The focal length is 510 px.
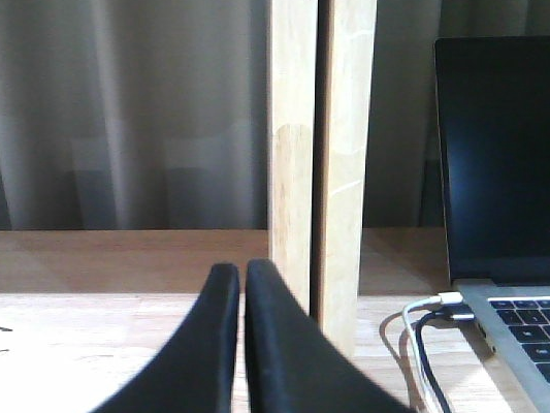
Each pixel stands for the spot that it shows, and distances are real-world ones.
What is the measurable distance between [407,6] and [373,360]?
0.369 m

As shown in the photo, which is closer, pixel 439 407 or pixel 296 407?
pixel 296 407

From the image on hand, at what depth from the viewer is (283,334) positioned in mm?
87

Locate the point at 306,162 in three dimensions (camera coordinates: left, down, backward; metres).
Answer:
(-0.014, -0.020, -0.231)

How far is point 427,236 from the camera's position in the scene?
1.838 feet

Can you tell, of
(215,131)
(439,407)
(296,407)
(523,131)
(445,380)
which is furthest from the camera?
(215,131)

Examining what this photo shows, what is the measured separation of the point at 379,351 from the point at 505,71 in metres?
0.276

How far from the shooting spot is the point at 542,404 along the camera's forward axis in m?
0.335

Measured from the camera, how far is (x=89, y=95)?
582mm

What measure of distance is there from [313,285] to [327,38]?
0.413ft

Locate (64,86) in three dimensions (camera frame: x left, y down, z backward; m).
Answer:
(0.245, -0.140, -0.576)

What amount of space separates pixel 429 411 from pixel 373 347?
2.70 inches

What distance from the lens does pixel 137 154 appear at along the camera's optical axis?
0.615 m

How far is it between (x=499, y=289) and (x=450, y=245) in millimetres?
51

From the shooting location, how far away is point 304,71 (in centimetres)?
21.7

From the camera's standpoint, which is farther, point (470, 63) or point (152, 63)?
point (152, 63)

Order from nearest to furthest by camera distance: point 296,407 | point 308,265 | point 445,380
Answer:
point 296,407 < point 308,265 < point 445,380

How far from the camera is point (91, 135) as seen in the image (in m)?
0.602

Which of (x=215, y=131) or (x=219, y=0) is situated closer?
(x=219, y=0)

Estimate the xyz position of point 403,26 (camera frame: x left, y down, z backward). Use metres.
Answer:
(-0.139, -0.195, -0.552)

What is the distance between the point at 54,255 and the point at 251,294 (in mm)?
475

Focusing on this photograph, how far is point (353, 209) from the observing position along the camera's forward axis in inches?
9.76

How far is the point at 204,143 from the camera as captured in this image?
24.25 inches
